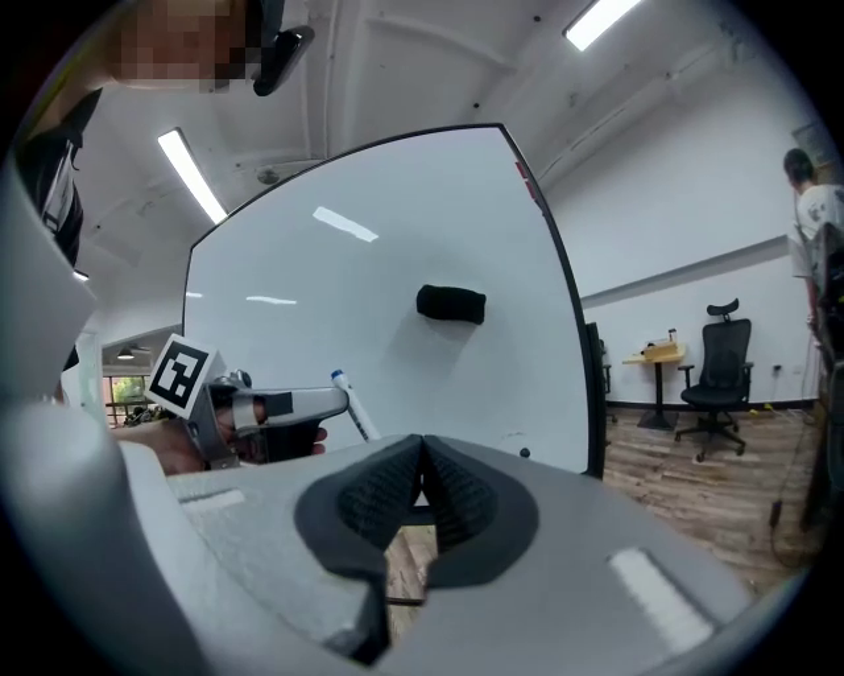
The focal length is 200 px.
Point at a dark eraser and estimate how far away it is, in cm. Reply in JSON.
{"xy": [446, 304], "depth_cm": 32.8}
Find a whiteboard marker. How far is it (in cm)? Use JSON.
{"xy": [361, 421], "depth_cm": 18.8}
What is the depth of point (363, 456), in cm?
8.1
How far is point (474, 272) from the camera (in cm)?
36.4
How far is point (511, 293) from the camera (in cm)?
35.5
